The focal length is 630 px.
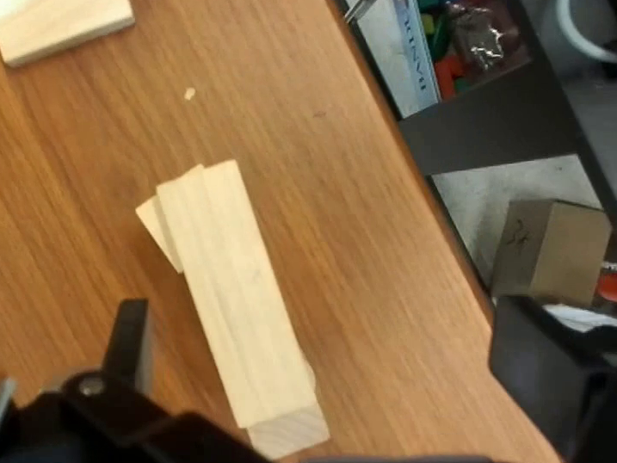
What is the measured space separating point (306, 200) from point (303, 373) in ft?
0.299

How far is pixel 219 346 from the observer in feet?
0.802

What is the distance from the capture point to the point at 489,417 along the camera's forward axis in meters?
0.318

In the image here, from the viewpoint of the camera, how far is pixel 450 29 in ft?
3.531

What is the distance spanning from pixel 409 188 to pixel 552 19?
0.115 metres

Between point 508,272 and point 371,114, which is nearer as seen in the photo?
point 371,114

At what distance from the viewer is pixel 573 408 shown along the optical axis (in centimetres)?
12.8

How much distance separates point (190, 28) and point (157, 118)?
4.4 cm

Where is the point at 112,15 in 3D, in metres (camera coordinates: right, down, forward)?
(-0.087, -0.096, 0.273)

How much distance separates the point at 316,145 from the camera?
0.302 metres

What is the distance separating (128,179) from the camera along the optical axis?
0.291 metres

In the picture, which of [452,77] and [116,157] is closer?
[116,157]

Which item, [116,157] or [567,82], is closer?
[116,157]

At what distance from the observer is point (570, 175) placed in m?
1.163

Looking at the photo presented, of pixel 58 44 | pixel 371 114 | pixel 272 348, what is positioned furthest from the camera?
pixel 371 114

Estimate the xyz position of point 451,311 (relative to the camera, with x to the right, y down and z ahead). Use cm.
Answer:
(6.7, 3.8, 31.4)

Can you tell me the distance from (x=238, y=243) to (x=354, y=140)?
9.2cm

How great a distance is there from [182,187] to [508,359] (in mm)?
134

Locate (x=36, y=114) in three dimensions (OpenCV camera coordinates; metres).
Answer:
(-0.128, -0.055, 0.284)

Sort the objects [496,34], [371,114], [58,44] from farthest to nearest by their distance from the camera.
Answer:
[496,34] > [371,114] > [58,44]

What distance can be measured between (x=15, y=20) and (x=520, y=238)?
3.213 feet

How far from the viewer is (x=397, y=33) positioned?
3.513ft

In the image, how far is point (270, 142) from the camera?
299mm
